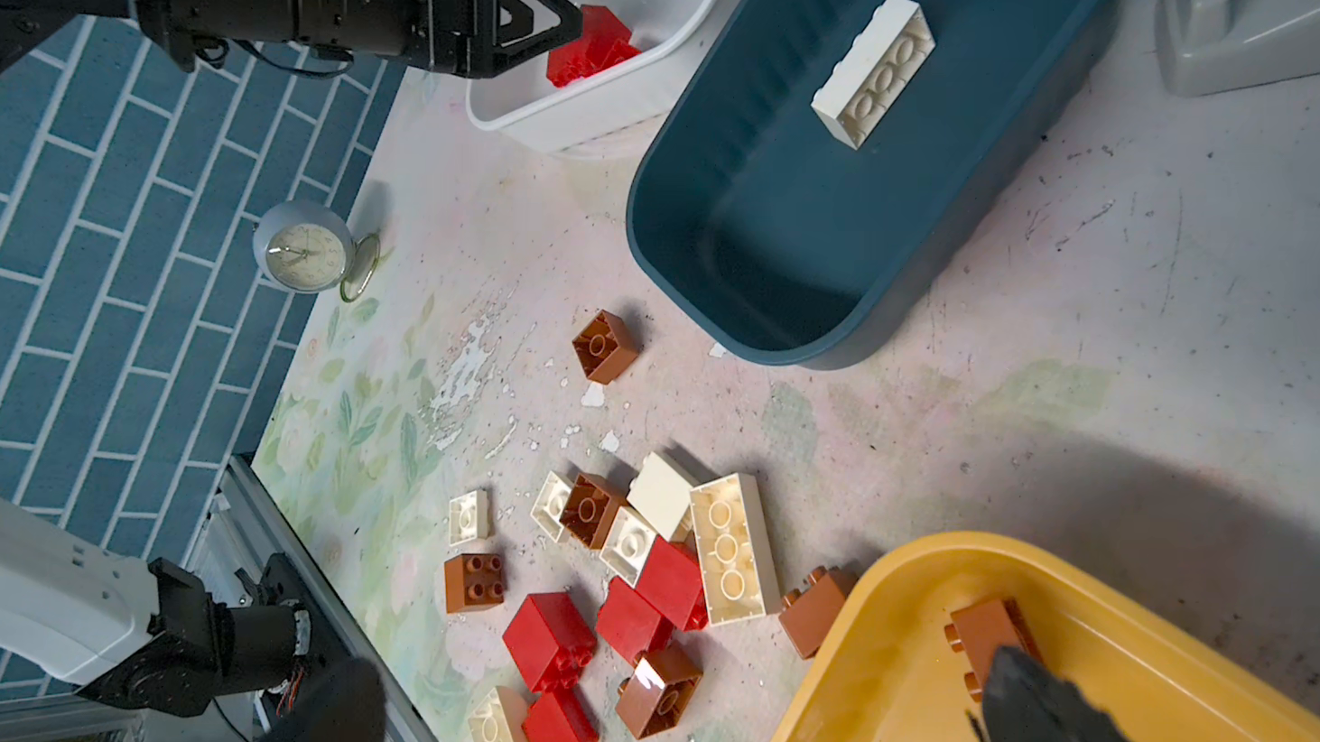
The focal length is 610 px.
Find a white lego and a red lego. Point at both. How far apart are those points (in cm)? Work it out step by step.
White lego: pixel (883, 60), depth ≈ 31.6 cm
Red lego: pixel (552, 643), depth ≈ 34.3 cm
Offset across the image ≈ 34.5 cm
Depth offset = 34.3 - 31.6 = 2.7 cm
Straight-line distance = √(offset across the image² + depth offset²) = √(34.5² + 2.7²) = 34.6 cm
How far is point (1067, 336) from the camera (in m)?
0.260
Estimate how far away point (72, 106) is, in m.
0.576
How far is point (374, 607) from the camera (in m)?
0.498
